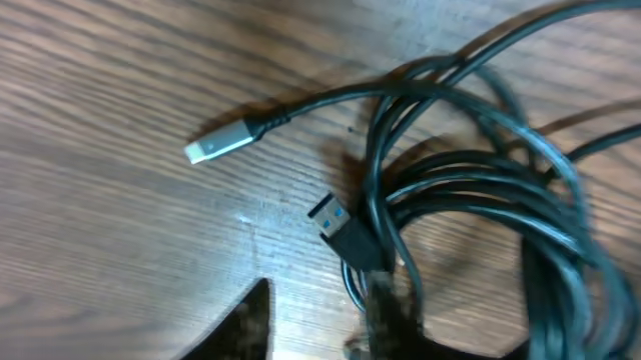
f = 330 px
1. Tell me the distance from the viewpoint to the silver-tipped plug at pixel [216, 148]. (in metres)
It's 0.125 m away.
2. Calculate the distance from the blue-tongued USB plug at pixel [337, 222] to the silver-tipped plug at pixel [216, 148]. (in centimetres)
roughly 5.7 cm
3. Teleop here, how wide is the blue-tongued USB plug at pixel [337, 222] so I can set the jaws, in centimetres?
Somewhere near 1.7 cm.
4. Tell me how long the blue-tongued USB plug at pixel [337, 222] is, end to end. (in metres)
It's about 0.040 m long.
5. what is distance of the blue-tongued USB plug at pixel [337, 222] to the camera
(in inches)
5.4 in from the camera.
